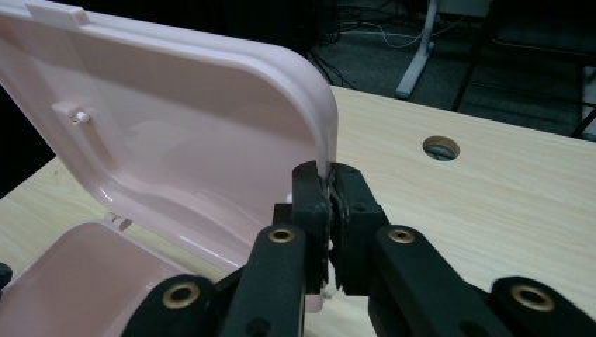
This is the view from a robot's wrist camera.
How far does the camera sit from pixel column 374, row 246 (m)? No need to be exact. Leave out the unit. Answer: 0.07
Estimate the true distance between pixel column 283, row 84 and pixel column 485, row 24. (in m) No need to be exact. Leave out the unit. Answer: 1.25
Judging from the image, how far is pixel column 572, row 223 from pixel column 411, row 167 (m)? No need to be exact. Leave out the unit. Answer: 0.18
